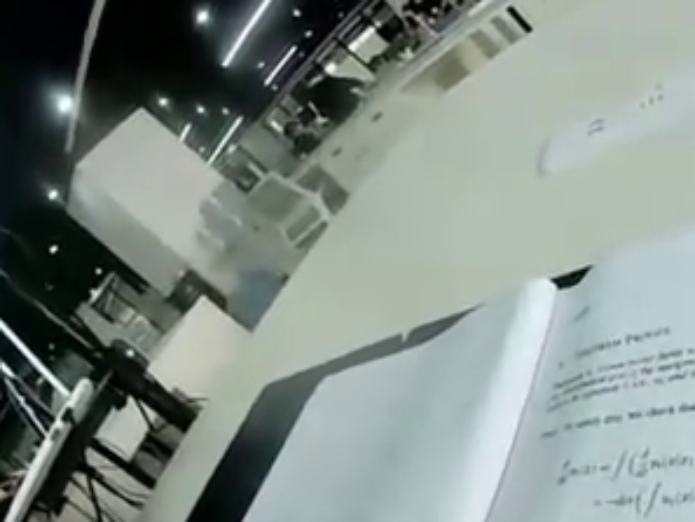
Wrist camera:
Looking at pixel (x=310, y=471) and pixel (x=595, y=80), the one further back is pixel (x=595, y=80).
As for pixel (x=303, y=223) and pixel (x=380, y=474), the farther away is pixel (x=303, y=223).
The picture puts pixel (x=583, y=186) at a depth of 230 mm.
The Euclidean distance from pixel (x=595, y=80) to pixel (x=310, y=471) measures 348 mm.
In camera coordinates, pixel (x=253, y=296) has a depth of 4156 mm.
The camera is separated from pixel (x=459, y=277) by 264 mm.
